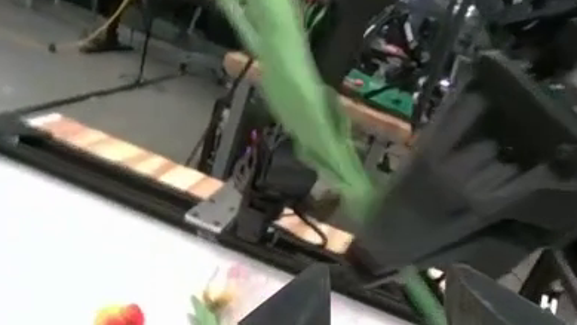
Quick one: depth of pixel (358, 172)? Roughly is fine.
Pixel (358, 172) sits about 14 centimeters away.
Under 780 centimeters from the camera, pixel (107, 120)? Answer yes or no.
yes
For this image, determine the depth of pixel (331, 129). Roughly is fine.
It's 14 centimeters away.
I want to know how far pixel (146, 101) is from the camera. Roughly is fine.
Its depth is about 372 centimeters.
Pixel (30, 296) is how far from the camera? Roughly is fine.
Looks like 45 centimeters.
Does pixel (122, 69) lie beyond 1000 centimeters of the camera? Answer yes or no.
no
